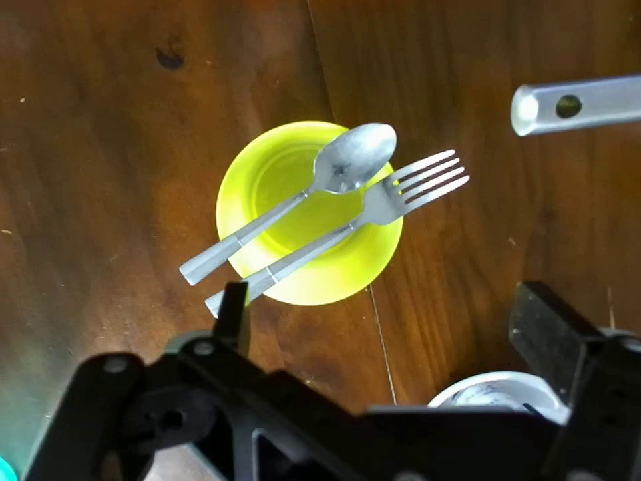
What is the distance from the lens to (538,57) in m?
0.342

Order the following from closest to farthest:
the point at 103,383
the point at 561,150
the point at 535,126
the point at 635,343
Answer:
the point at 103,383 < the point at 635,343 < the point at 535,126 < the point at 561,150

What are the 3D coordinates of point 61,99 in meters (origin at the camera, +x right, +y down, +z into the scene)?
(-0.180, -0.098, 0.331)

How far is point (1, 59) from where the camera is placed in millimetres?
322

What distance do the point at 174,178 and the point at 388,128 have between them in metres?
0.160

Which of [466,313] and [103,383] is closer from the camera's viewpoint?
[103,383]

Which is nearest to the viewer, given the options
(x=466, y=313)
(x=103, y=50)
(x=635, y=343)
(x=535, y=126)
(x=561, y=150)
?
(x=635, y=343)

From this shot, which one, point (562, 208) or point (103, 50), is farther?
point (562, 208)

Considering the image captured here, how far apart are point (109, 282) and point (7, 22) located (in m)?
0.192

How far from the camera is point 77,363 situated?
1.282 feet

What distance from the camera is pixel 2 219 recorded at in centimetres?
35.3

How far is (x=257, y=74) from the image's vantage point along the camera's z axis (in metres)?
0.333

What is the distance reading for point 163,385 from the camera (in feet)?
0.355

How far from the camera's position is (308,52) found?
33.1 centimetres

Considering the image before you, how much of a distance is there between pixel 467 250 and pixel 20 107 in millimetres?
339

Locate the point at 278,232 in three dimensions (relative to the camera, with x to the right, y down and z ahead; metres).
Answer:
(-0.032, -0.006, 0.364)

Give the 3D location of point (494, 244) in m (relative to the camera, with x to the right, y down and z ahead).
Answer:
(0.131, 0.003, 0.378)

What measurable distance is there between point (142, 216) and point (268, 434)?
304 mm

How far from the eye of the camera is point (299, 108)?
0.341m

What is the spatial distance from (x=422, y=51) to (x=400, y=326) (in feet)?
0.670

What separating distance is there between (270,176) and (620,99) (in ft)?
0.691

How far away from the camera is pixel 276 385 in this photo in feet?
0.306
